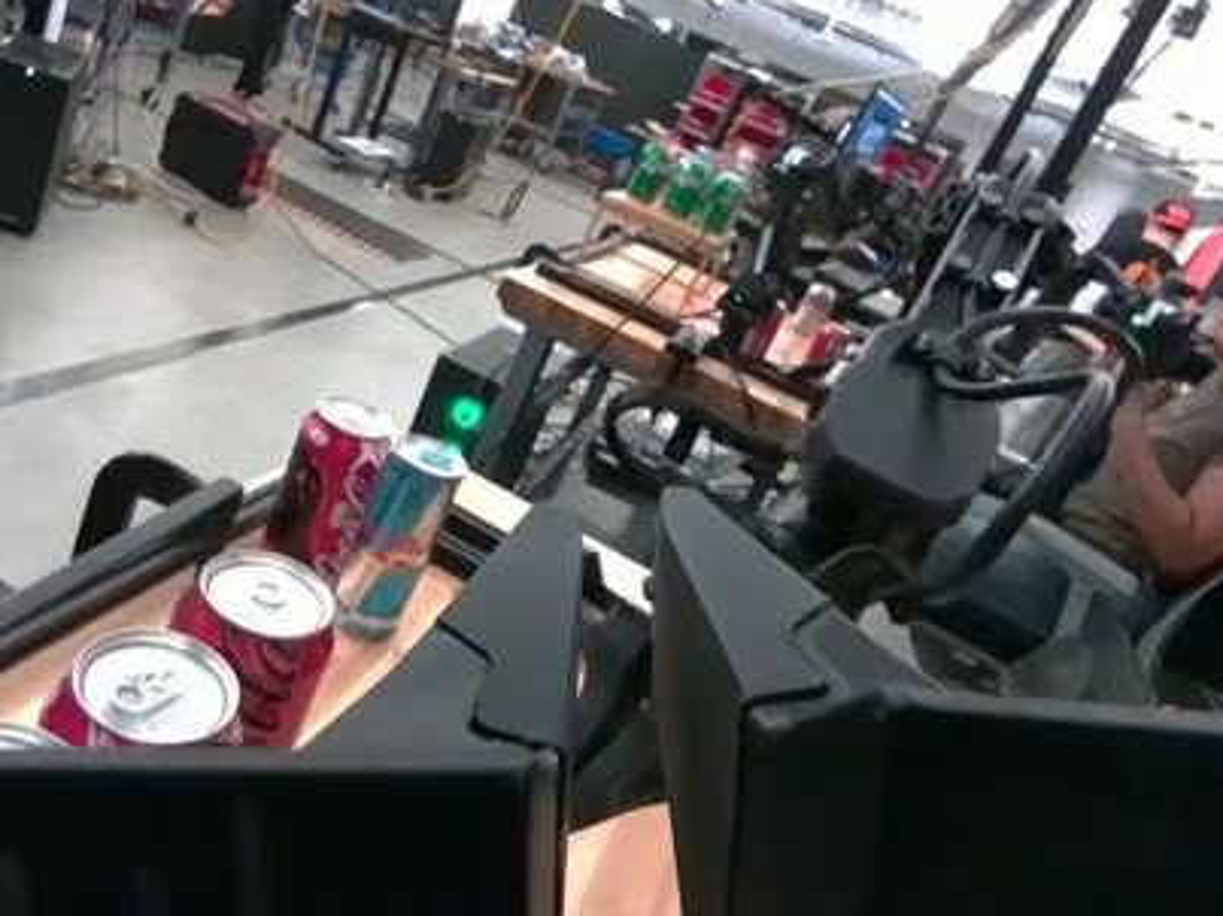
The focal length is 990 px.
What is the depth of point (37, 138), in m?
3.33
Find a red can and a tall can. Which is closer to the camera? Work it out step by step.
Red can: at (259, 608), depth ~ 38.3 cm
Tall can: at (420, 477), depth ~ 63.2 cm
Comparison: 38.3 < 63.2
Closer: red can
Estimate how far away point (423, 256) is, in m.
4.99
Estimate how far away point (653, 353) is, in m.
1.76
